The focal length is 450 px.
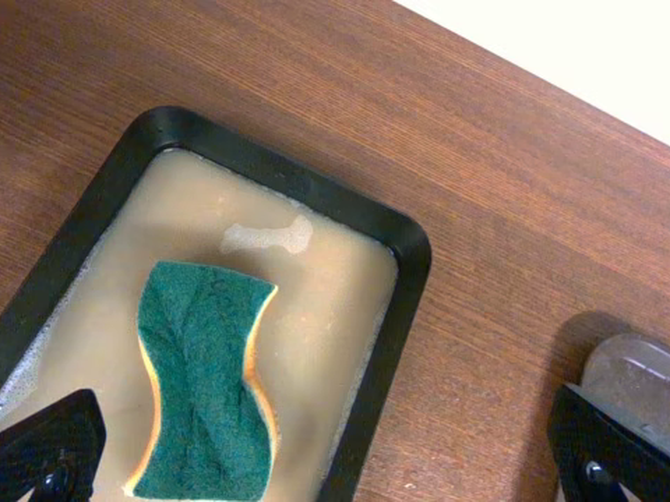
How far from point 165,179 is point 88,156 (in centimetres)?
5.1

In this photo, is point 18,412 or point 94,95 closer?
point 18,412

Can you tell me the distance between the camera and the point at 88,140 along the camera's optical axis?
287mm

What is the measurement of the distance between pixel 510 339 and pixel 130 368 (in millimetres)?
243

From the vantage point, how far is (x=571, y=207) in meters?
0.364

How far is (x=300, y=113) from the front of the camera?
332mm

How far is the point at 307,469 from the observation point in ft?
0.828

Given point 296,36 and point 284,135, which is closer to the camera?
point 284,135

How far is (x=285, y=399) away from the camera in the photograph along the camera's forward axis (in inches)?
10.28

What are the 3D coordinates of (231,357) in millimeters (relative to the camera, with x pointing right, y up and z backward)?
(-54, -55, -232)

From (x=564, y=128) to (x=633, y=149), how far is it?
7.0 cm

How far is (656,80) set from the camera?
365 millimetres

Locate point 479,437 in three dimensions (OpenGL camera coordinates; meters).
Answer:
(0.091, -0.118, -0.287)

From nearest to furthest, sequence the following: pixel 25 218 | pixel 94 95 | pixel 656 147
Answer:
pixel 25 218
pixel 94 95
pixel 656 147

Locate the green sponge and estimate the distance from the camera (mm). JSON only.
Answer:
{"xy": [205, 377], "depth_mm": 226}

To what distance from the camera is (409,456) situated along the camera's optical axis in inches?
10.74

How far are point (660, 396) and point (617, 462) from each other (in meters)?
0.320

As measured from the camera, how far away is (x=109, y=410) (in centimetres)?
23.8
